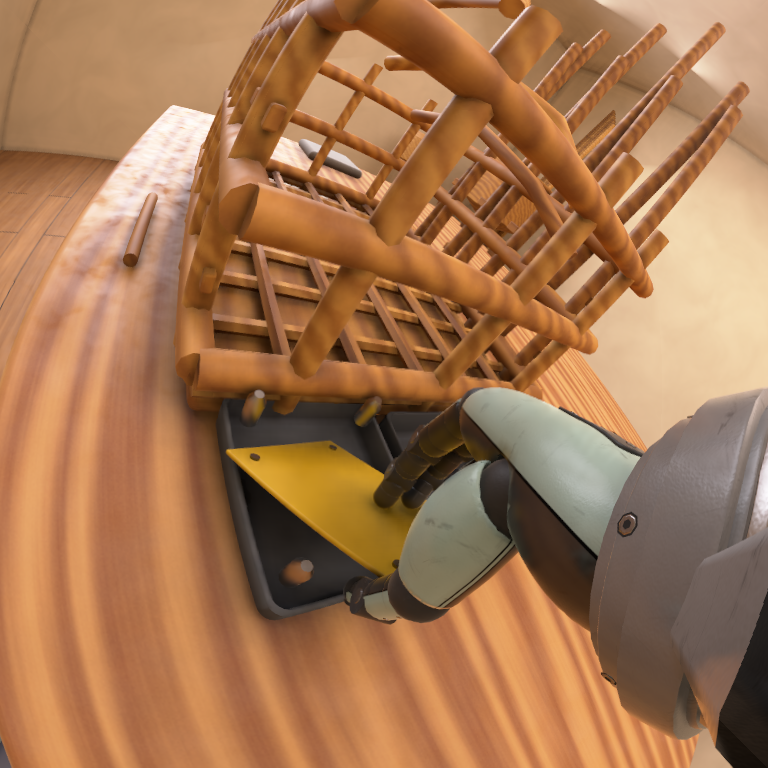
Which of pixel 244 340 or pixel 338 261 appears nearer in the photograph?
pixel 338 261

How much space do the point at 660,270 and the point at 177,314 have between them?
276.7cm

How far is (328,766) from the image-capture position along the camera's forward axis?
108 millimetres

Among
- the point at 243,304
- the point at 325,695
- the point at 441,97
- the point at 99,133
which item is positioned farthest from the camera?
the point at 441,97

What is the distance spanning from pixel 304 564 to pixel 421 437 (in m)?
0.082

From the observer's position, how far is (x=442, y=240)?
1012mm

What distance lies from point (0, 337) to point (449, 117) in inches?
54.53

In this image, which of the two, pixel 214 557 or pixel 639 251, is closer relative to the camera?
pixel 214 557

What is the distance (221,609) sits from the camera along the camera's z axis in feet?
0.489

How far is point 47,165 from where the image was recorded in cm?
121.3

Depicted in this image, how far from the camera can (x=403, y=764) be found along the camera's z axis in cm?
12.2

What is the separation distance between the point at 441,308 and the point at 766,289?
2.531 meters

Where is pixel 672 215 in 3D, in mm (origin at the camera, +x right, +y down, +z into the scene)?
(2076, -1213, 1743)

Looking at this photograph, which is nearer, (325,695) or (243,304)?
(325,695)

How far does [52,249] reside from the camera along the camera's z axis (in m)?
0.967

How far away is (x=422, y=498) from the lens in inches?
7.75

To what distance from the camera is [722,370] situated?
5.013 ft

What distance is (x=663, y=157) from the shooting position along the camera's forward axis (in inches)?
67.33

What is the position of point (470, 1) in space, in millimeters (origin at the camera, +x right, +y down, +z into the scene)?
(82, -363, 186)

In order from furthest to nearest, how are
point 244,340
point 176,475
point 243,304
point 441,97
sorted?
point 441,97 → point 243,304 → point 244,340 → point 176,475

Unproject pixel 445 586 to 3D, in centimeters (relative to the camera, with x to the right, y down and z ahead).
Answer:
(1.7, 5.6, 8.6)

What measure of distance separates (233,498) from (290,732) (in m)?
0.139

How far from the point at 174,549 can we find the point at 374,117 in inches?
118.32
